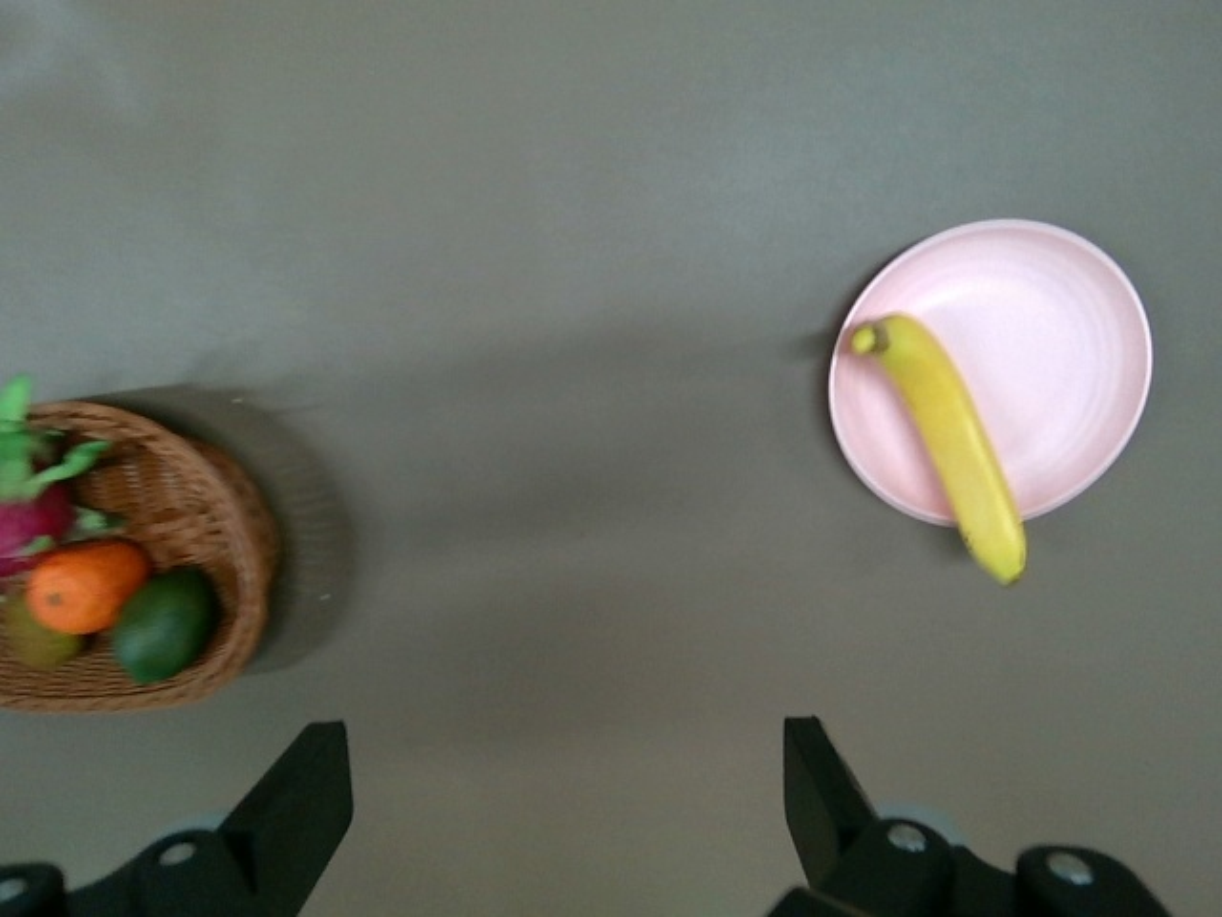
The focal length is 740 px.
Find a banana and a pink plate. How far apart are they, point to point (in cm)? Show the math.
Banana: at (949, 444), depth: about 46.4 cm
Pink plate: at (1060, 335), depth: about 47.7 cm
Gap across the image: about 10.6 cm
Depth gap = 47.7 - 46.4 = 1.3 cm
Distance = sqrt(gap across the image^2 + depth gap^2) = sqrt(10.6^2 + 1.3^2) = 10.7 cm
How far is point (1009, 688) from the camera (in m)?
0.55
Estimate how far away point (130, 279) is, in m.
0.56
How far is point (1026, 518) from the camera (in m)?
0.50
